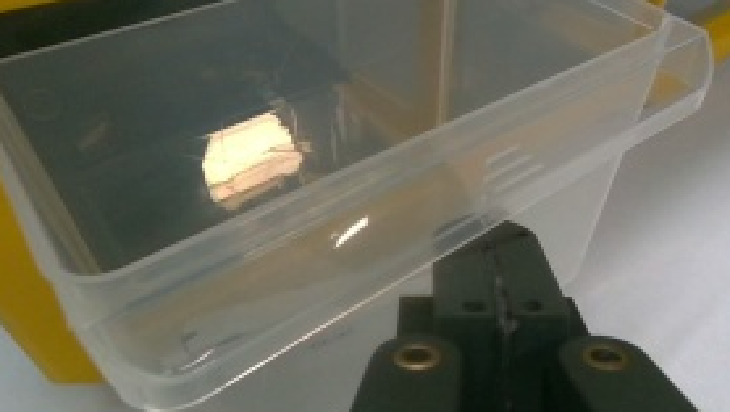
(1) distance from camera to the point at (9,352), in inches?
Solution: approximately 7.1 in
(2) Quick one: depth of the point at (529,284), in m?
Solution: approximately 0.085 m
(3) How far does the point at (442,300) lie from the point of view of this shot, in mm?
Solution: approximately 82 mm
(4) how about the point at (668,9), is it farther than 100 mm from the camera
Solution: yes
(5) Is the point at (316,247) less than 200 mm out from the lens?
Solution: yes
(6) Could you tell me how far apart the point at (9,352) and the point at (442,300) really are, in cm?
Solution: approximately 15.6 cm
